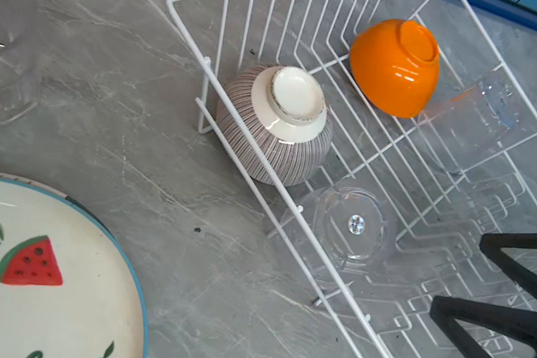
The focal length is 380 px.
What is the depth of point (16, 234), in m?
0.247
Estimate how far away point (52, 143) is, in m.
0.301
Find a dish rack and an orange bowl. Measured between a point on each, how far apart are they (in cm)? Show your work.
Dish rack: pixel (435, 264), depth: about 44.5 cm
Orange bowl: pixel (393, 52), depth: about 41.0 cm
Difference in the image plane: about 22.6 cm
Depth difference = 44.5 - 41.0 = 3.5 cm
Straight-line distance = sqrt(difference in the image plane^2 + depth difference^2) = sqrt(22.6^2 + 3.5^2) = 22.9 cm
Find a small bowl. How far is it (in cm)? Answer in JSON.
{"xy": [277, 97], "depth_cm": 31.0}
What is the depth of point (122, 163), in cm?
32.0
